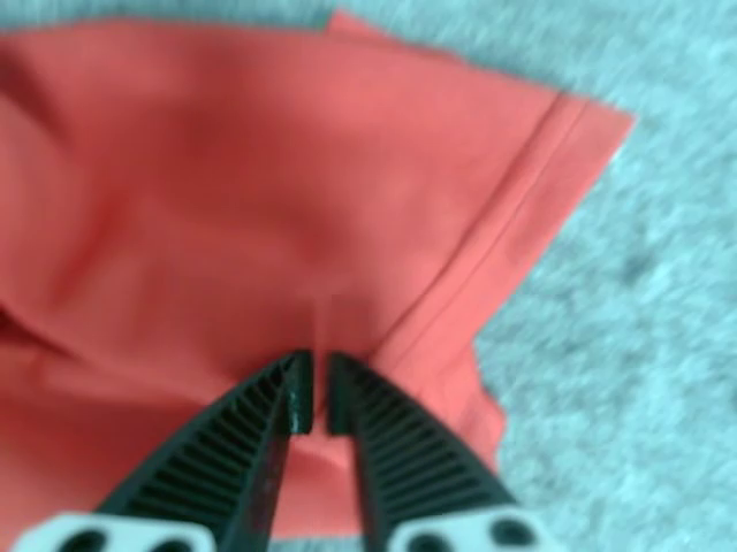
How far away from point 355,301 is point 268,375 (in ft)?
0.11

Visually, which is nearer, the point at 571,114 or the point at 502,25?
the point at 571,114

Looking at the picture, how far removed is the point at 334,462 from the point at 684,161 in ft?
0.44

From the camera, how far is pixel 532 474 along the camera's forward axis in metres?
0.16

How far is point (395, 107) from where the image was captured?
0.14 metres

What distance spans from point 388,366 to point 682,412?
0.09 m

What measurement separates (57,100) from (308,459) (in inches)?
4.63

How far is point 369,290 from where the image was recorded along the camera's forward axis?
142mm

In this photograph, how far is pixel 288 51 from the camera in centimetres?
13.8

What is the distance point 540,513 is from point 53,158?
175mm

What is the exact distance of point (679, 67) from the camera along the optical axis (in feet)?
0.52

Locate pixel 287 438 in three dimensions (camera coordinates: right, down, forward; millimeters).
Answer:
(-16, 38, 117)

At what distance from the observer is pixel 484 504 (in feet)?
0.26

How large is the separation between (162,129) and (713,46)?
0.16 m

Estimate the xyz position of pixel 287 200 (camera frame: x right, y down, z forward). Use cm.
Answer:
(-2.0, -1.9, 14.4)

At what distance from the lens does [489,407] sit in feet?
0.48

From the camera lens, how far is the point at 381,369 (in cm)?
13.9

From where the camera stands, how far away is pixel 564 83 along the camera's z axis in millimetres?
165

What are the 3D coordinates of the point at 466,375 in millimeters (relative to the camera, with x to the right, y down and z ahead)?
(29, 29, 144)

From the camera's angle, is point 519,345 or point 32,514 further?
point 519,345
